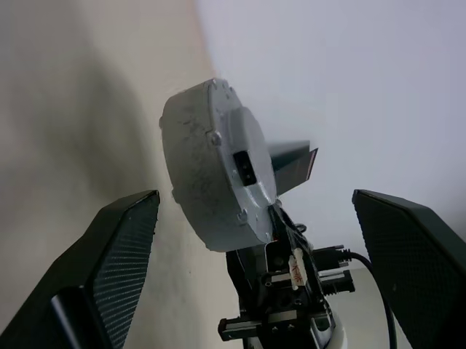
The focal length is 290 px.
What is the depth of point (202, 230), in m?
0.108
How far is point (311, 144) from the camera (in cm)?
82.5
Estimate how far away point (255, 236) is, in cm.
11.1
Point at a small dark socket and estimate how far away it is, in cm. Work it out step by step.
Pixel: (247, 169)
Edge pixels: (239, 152), (250, 184)
Span in pixels = sqrt((250 - 239)^2 + (184 - 152)^2) = 34 px
Actual span ≈ 1.3 cm
Distance = focal length * actual span / span in pixels = 290 * 1.3 / 34 = 11.1 cm
